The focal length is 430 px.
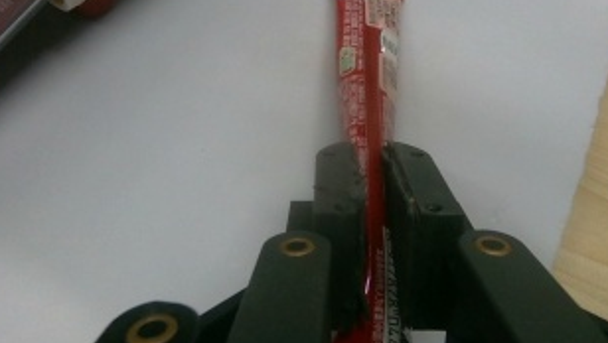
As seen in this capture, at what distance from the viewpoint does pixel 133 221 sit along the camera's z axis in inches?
4.73

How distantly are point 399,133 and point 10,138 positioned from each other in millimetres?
114

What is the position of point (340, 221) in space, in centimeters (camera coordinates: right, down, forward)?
(0.7, 0.9, 7.7)

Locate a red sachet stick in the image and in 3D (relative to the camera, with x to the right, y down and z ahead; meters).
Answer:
(366, 77), at (0.018, -0.026, 0.119)

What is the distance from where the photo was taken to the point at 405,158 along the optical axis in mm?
92

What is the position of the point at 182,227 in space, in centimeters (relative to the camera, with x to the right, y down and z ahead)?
(-3.3, 1.5, 11.9)

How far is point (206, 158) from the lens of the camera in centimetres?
12.9

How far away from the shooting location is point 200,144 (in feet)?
0.43

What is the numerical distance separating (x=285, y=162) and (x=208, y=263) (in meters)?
0.04

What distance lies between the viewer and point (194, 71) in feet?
0.47

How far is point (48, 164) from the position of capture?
0.417ft

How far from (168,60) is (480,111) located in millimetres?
105

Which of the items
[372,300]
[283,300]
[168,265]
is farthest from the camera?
[168,265]

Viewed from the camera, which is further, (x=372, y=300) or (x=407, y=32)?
(x=407, y=32)

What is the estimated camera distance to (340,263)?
0.08m

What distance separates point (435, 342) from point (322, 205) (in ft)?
0.12

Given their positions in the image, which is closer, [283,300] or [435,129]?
[283,300]

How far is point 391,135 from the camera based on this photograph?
113 millimetres
